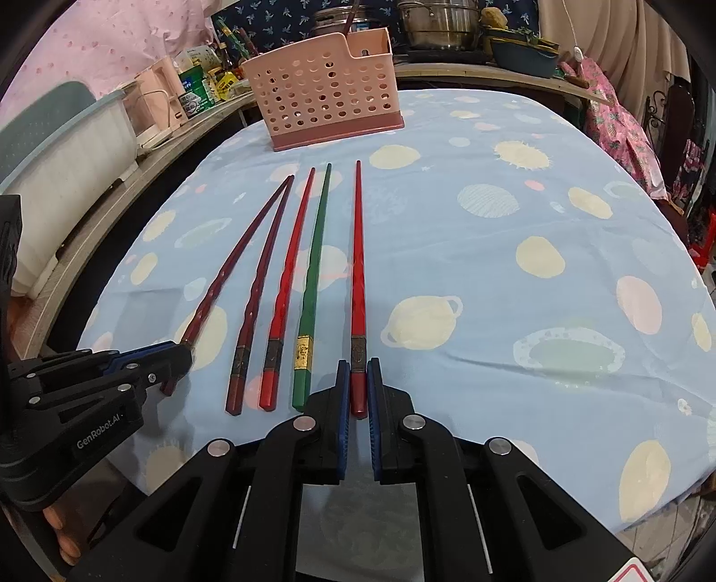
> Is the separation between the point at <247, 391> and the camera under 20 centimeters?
yes
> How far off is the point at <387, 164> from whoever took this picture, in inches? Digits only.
9.7
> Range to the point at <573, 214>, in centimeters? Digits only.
16.6
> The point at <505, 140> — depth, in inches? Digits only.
9.8
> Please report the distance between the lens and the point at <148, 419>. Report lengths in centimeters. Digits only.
13.4
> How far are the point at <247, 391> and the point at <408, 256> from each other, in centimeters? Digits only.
12.5
